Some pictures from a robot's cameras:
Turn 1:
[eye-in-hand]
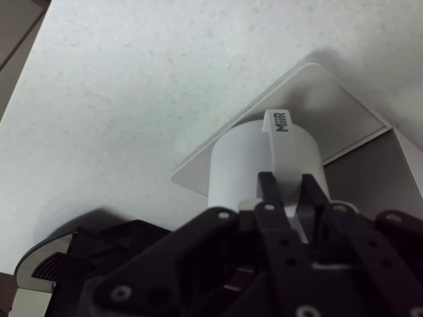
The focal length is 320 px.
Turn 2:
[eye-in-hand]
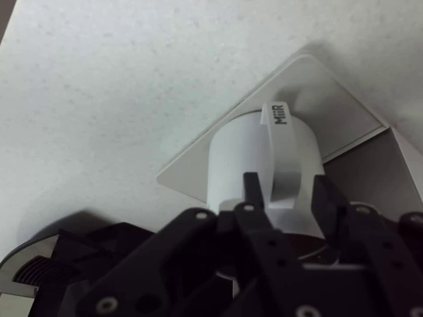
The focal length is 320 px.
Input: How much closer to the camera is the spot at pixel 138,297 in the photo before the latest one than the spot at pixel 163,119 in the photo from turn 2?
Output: 7.6 inches.
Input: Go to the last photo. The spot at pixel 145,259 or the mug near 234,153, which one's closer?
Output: The spot at pixel 145,259.
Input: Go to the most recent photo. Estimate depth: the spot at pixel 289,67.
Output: 7.9 inches.
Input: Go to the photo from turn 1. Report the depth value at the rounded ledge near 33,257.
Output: 18.1 inches.
